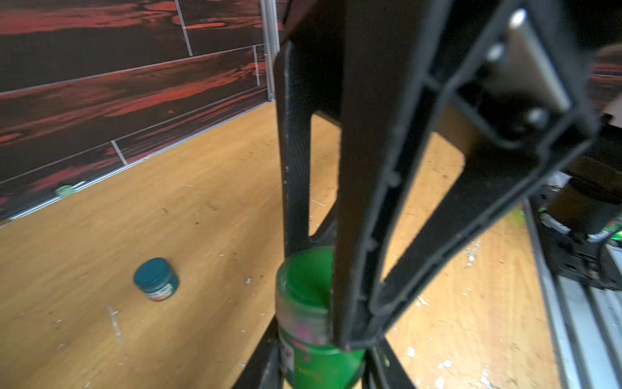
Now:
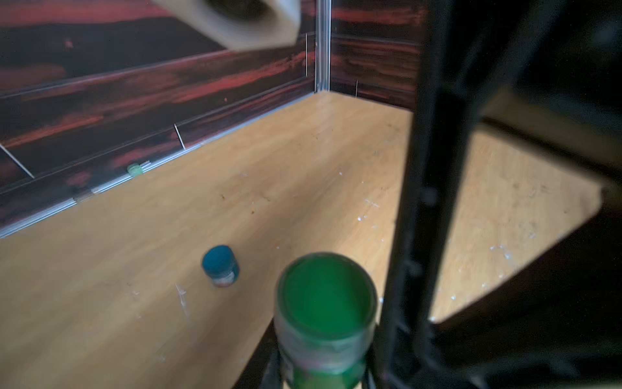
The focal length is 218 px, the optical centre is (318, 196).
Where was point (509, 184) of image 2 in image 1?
[439, 176]
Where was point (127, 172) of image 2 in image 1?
[55, 193]
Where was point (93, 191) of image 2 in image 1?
[11, 216]
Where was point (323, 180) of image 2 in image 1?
[271, 185]
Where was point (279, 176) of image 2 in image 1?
[227, 184]
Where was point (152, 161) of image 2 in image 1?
[86, 180]
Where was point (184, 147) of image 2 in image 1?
[124, 162]
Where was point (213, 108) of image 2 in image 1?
[157, 120]
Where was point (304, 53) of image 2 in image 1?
[254, 64]
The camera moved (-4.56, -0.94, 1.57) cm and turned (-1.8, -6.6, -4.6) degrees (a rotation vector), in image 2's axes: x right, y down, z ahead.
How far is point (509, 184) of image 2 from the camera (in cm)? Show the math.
In image 1: (439, 176)
Lens distortion: small
Without the rotation = (439, 176) rotated by (1.8, 6.6, 4.6) degrees = (476, 179)
Parallax in x = 476 - 509 = -33 px
Pixels from centre = 476 - 318 = 158 px
Depth = (focal length × move right - pixels from centre × move ahead) / parallax = (218 × (-4.56) - 158 × 1.57) / (-33) = (-994.08 - 248.06) / (-33) = -1242.14 / (-33) = 37.6 cm
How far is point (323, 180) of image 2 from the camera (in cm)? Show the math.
In image 1: (271, 185)
Lens distortion: small
Without the rotation = (271, 185) rotated by (1.8, 6.6, 4.6) degrees = (298, 176)
Parallax in x = 298 - 323 = -25 px
Pixels from centre = 298 - 318 = -20 px
Depth = (focal length × move right - pixels from centre × move ahead) / parallax = (218 × (-4.56) - (-20) × 1.57) / (-25) = (-994.08 - (-31.4)) / (-25) = -962.68 / (-25) = 38.5 cm
